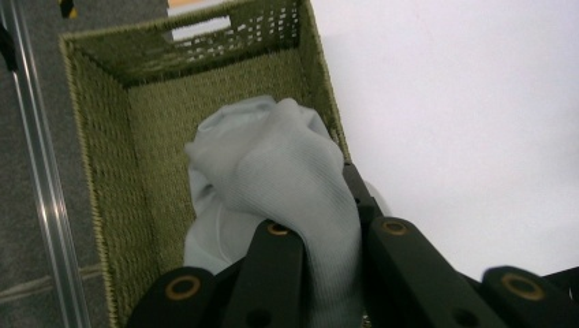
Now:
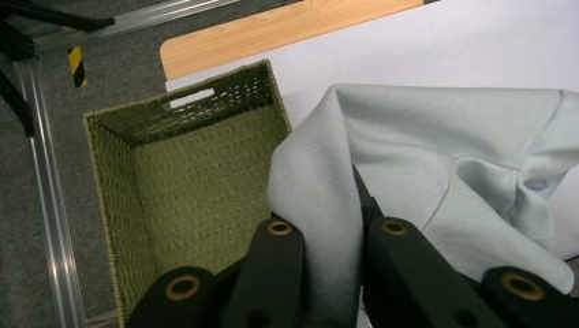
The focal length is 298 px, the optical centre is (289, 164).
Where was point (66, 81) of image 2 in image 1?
[51, 10]
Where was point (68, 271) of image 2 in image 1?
[59, 218]
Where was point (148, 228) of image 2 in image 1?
[143, 186]
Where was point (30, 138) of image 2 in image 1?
[13, 73]
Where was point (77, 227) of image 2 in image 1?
[67, 174]
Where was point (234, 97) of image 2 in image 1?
[254, 33]
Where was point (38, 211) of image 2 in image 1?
[25, 154]
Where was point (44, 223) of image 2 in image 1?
[32, 167]
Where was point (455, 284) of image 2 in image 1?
on the gripper
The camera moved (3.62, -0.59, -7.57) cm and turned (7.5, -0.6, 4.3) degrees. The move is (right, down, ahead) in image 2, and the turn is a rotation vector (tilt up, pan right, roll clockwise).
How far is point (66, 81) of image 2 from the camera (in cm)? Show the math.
In image 1: (51, 10)
Lens distortion: small
With the camera's turn undone = (51, 10) rotated by (-7.5, 0.6, -4.3) degrees = (59, 74)
Disparity in x = 59 - 66 = -7 px, too small to triangulate
Depth ≈ 124.8 cm
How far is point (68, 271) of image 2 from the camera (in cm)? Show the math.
In image 1: (59, 218)
Lens distortion: small
With the camera's turn undone = (59, 218) rotated by (-7.5, 0.6, -4.3) degrees = (62, 277)
Disparity in x = 62 - 68 = -6 px, too small to triangulate
Depth ≈ 108.4 cm
